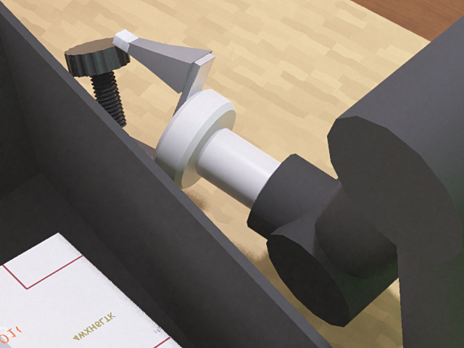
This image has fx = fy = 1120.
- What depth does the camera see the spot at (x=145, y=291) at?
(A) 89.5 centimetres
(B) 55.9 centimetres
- (A)
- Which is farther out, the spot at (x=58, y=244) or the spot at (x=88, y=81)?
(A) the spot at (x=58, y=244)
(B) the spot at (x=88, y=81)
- (B)
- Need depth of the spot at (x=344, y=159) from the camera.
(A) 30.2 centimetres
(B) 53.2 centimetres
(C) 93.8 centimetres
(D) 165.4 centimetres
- (B)
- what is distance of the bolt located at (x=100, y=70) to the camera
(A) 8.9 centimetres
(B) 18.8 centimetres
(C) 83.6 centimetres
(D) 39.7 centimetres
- (C)
